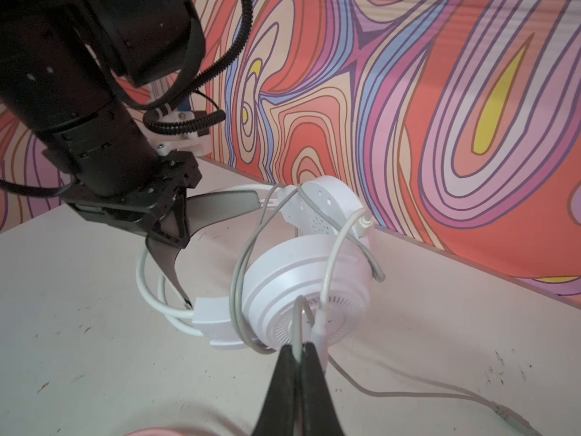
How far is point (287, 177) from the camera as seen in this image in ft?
2.04

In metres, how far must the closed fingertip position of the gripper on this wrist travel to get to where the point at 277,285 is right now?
0.07

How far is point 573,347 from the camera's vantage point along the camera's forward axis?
1.110 ft

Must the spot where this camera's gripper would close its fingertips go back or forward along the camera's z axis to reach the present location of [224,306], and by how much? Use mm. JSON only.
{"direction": "forward", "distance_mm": 90}

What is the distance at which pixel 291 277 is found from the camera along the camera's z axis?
0.16 meters

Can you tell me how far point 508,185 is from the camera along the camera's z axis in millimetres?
389

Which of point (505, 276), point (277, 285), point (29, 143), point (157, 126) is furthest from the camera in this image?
point (29, 143)

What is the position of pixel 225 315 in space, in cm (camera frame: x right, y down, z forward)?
(-4.7, 6.7, 18.0)

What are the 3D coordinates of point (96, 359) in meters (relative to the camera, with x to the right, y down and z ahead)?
(-0.241, 0.165, 0.313)

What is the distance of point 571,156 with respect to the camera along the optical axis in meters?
0.34

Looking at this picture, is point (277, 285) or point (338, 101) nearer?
point (277, 285)

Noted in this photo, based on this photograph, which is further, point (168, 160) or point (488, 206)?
point (488, 206)

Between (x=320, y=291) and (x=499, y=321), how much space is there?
380 mm

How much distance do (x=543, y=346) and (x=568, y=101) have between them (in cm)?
31.8

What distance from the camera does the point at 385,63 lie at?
403 mm

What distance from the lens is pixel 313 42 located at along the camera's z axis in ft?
1.46

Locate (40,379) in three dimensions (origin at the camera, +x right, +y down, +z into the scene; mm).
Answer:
(-293, 177, 296)

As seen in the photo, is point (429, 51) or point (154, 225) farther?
point (429, 51)

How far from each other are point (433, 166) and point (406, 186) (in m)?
0.06

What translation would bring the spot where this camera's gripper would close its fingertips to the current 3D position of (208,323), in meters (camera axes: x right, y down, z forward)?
(-0.061, 0.021, 0.085)

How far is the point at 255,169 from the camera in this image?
664 millimetres

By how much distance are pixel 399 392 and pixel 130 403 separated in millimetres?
311

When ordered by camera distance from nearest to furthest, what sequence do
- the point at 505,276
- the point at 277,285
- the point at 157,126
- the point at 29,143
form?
the point at 277,285 < the point at 157,126 < the point at 505,276 < the point at 29,143

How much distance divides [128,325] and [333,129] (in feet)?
1.53

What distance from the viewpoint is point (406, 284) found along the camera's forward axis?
1.340 feet

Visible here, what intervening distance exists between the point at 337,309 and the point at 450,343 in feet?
0.91

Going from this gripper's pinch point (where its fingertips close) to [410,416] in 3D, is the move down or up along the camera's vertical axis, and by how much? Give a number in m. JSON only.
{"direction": "down", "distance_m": 0.163}
